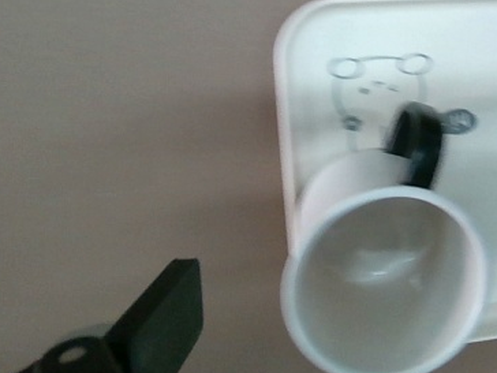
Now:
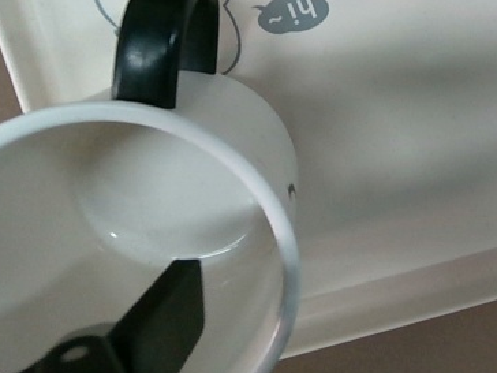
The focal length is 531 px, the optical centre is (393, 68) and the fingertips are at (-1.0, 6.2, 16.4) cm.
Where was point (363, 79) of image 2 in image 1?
[489, 170]
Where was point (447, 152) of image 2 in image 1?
out of view
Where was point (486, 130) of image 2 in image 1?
out of view
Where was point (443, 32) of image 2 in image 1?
out of view
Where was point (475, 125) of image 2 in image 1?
out of view
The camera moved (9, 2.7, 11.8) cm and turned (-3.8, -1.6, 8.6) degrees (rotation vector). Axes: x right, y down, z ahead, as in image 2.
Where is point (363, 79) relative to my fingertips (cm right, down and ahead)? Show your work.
In image 1: (489, 170)
Lens distortion: small
With the camera's turn undone = (489, 170) rotated by (3.8, 1.6, -8.6) degrees = (515, 118)
Shift in x = 515 - 363 = 152 px
Pixels from centre = 515 - 393 = 122 px
Depth = (focal length × move right - pixels from centre × move ahead) / shift = (531 × 9 - 122 × 11.8) / 152 = (4779 - 1439.6) / 152 = 3339.4 / 152 = 22.0 cm
Right of the camera = (x - centre x) × depth / focal length = (363 - 393) × 22.0 / 531 = -1.2 cm
Down from the camera = (y - centre y) × depth / focal length = (79 - 68) × 22.0 / 531 = 0.5 cm
From the fingertips = (right, down, depth) - fingertips = (-1.2, 0.5, 22.0) - (-1.0, 6.2, 16.4) = (-0.2, -5.7, 5.6) cm
Would closing now pinch that exact spot? no
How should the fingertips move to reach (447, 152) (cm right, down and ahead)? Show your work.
In image 1: out of view, so can't triangulate
Depth by eye ≈ 23.1 cm
Right of the camera = (x - centre x) × depth / focal length = (447 - 393) × 23.1 / 531 = 2.3 cm
Down from the camera = (y - centre y) × depth / focal length = (152 - 68) × 23.1 / 531 = 3.7 cm
From the fingertips = (right, down, depth) - fingertips = (2.3, 3.7, 23.1) - (-1.0, 6.2, 16.4) = (3.3, -2.5, 6.7) cm
Would closing now pinch that exact spot? no
